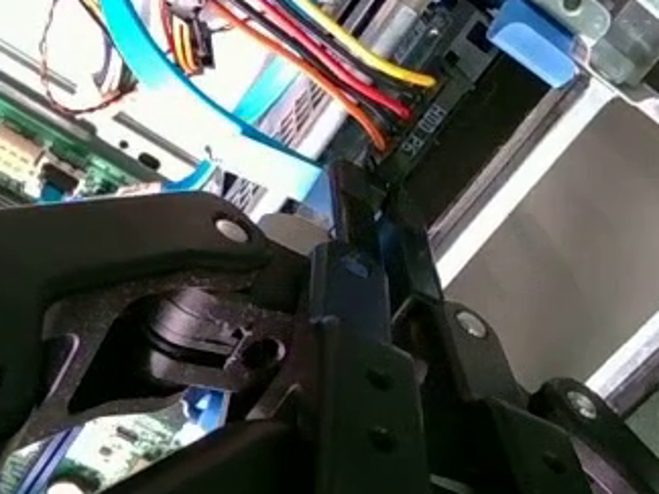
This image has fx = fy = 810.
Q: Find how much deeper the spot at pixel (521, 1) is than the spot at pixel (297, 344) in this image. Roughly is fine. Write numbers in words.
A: four centimetres
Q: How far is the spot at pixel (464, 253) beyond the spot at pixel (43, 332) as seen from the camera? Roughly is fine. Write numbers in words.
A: nine centimetres
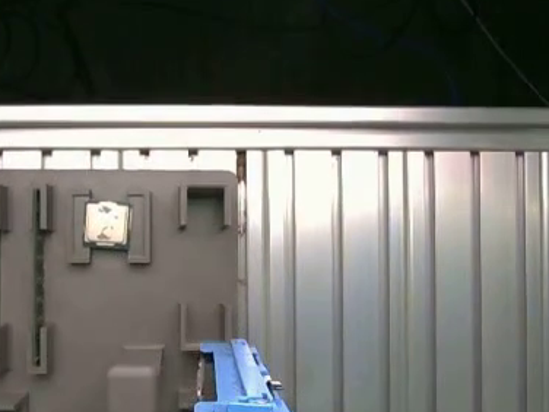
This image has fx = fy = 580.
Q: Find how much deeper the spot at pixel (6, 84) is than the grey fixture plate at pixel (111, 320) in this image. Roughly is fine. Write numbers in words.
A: eighty-one centimetres
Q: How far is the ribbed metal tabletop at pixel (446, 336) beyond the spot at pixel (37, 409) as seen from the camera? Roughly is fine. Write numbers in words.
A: six centimetres
